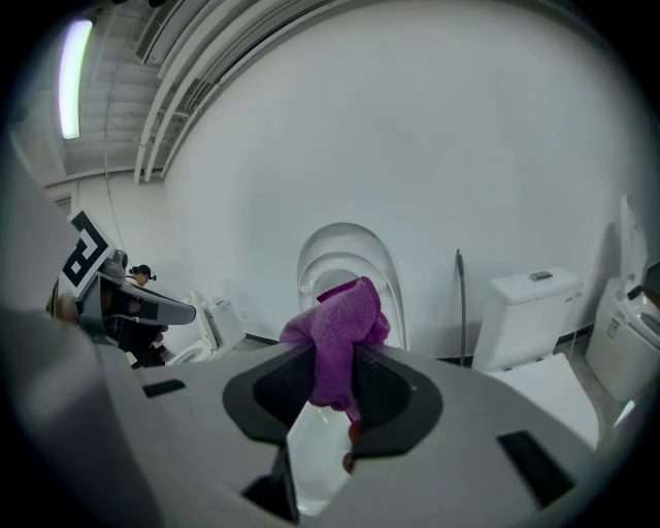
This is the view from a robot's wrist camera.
(1) Estimate the distance from the camera to the point at (319, 186).
Solution: That's 0.776 m.
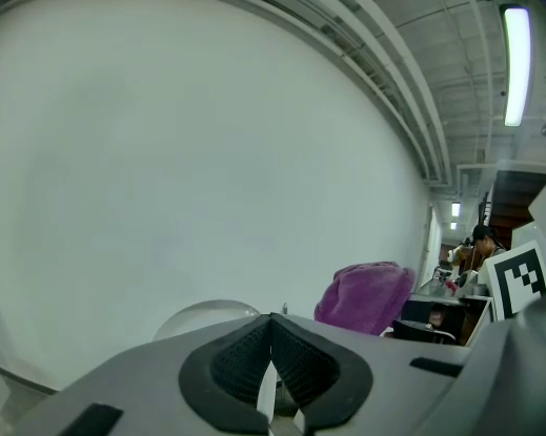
(2) Estimate the distance from the camera to the point at (263, 367).
Solution: That's 0.084 m.
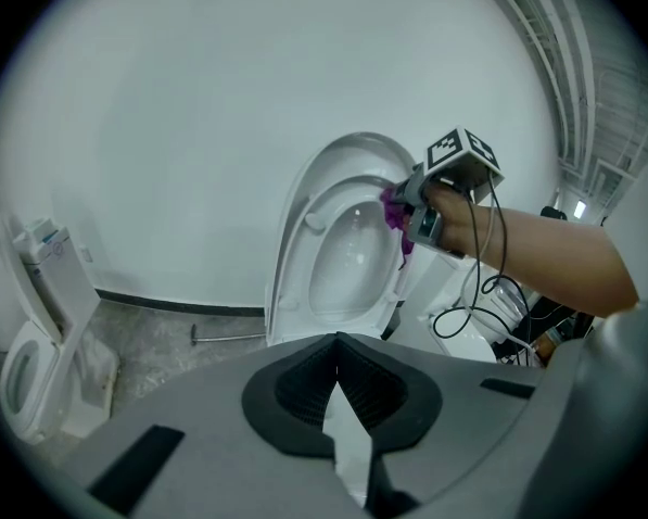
(3) Estimate the distance from the camera to the point at (231, 130).
Solution: That's 0.419 m.
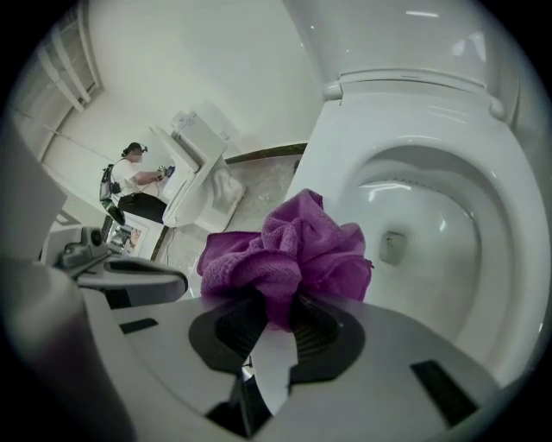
(4) Estimate the distance from the camera to the point at (216, 125).
Solution: That's 0.992 m.
